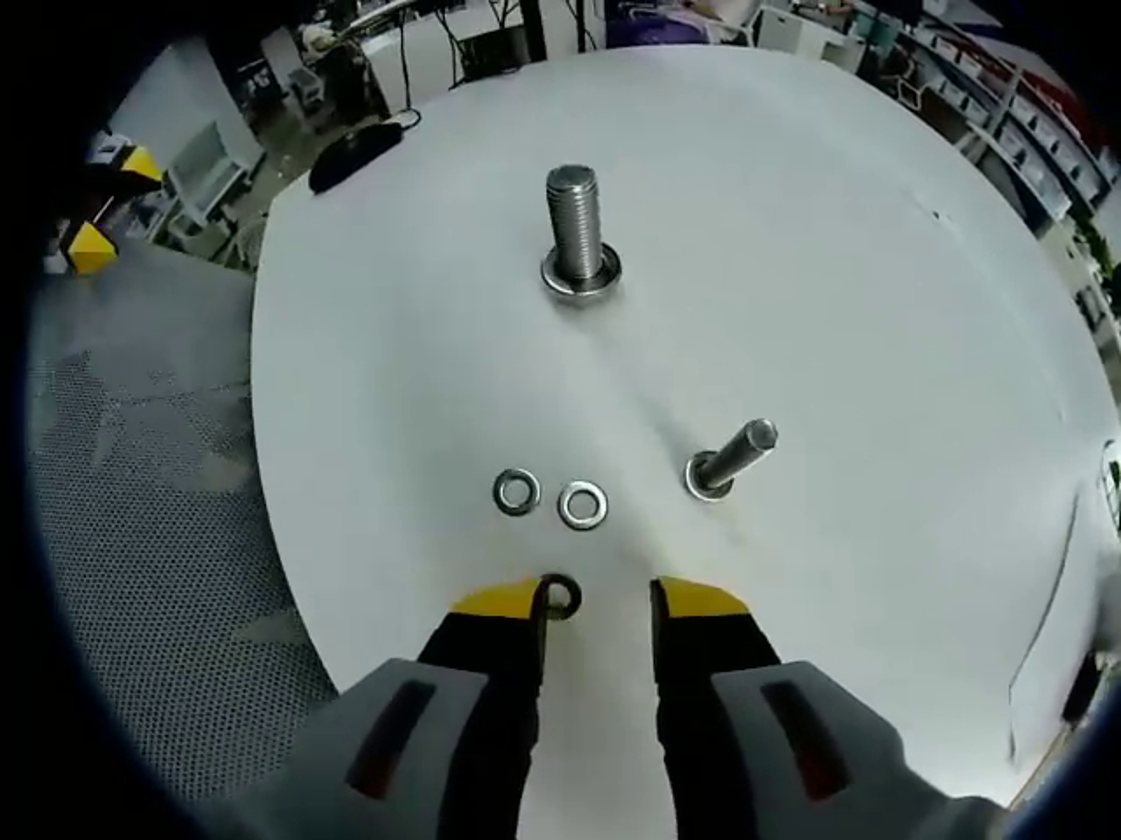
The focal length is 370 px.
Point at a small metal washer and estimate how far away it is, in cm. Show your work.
Pixel: (578, 489)
Edges: (557, 504), (606, 504)
Size in pixels = 606 - 557 = 49 px
Physical size ≈ 1.9 cm
Distance = focal length · physical size / size in pixels = 370 · 1.9 / 49 = 14.3 cm
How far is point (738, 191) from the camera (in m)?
0.20
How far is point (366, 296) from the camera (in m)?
0.19
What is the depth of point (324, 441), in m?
0.16
